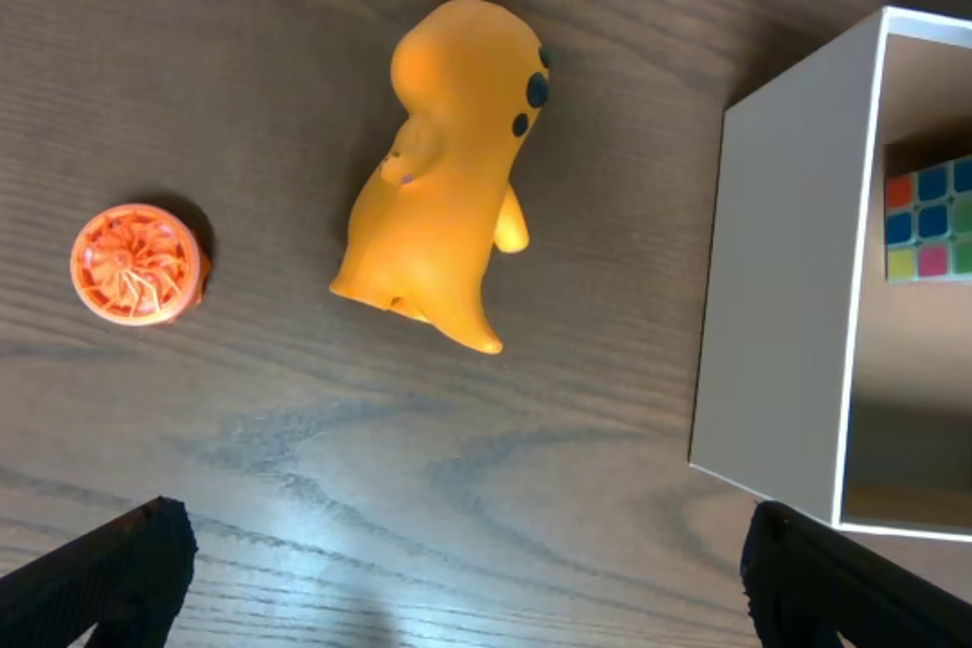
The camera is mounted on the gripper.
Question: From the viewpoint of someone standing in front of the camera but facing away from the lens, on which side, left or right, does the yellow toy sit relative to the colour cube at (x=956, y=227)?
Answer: left

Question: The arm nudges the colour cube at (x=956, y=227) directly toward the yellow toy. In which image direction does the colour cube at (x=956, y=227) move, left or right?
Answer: left

